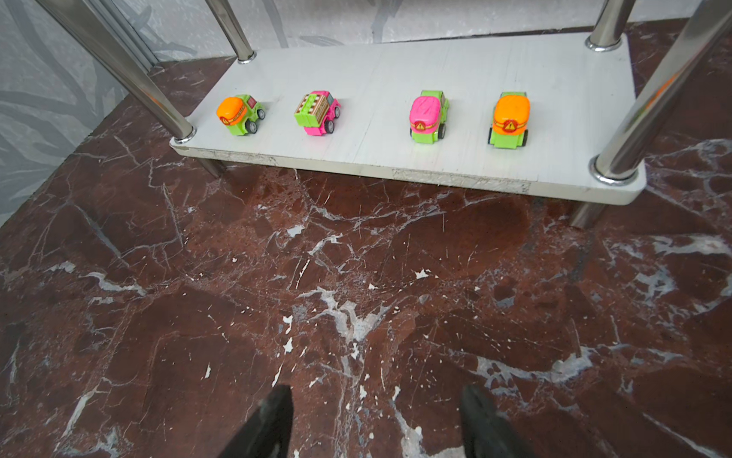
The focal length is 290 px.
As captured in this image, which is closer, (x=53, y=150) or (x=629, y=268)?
(x=629, y=268)

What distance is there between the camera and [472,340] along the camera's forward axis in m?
0.242

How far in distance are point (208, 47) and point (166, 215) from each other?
0.463 metres

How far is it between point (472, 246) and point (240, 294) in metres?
0.248

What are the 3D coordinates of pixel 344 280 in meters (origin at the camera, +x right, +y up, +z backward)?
(-0.022, -0.050, -0.299)

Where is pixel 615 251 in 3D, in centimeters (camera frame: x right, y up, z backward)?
(21.8, -1.9, -25.0)

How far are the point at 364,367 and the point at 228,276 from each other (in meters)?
0.188

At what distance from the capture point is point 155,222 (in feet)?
1.361

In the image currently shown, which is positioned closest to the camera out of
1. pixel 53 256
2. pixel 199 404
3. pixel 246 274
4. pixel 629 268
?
pixel 629 268

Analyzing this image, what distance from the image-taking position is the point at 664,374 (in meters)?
0.201

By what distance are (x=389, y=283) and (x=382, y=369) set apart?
7.3 centimetres

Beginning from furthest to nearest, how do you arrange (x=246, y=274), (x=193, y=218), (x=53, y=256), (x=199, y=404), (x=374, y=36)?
(x=374, y=36), (x=53, y=256), (x=193, y=218), (x=246, y=274), (x=199, y=404)

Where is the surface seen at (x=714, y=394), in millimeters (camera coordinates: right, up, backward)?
(236, -104, -190)

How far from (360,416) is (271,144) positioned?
271mm

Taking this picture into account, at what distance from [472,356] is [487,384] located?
0.021m

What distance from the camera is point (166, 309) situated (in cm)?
33.3

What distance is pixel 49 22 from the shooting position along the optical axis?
59.0 centimetres

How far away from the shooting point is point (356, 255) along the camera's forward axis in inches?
12.20

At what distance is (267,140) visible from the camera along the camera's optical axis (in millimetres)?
338

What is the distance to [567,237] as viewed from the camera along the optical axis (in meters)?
0.266

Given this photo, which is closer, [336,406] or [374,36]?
[336,406]

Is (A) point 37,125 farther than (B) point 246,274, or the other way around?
(A) point 37,125

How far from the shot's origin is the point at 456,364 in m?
0.236
